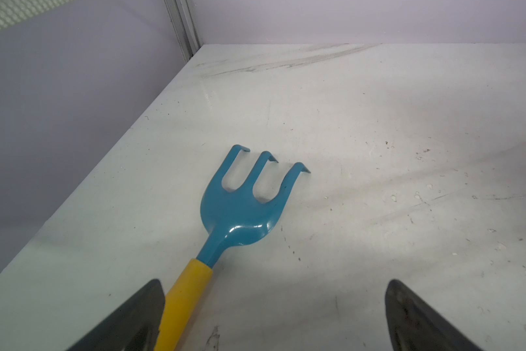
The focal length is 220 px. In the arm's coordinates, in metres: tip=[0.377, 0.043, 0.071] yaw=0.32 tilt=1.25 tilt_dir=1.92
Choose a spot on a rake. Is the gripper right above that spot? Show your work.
Rake: at (239, 206)
Going straight down, the gripper lands at: (285, 322)
Gap right in the image: about -0.031 m
Gap up in the image: about 0.065 m
Image right, in the arm's axes = (cos(yaw), sin(yaw)) = (cos(0.32), sin(0.32)) = (0.949, 0.315)
Image up, in the arm's axes = (-sin(yaw), cos(yaw)) = (-0.315, 0.949)
Move = gap right * image right + gap up * image up = -0.031 * (0.949, 0.315) + 0.065 * (-0.315, 0.949) = (-0.050, 0.052) m
Target = tip + move = (0.377, 0.043) + (-0.050, 0.052) = (0.327, 0.095) m
Length of the move = sqrt((-0.050)^2 + 0.052^2) = 0.072 m
Lined up (within 0.02 m)? 0.072 >= 0.02, so no
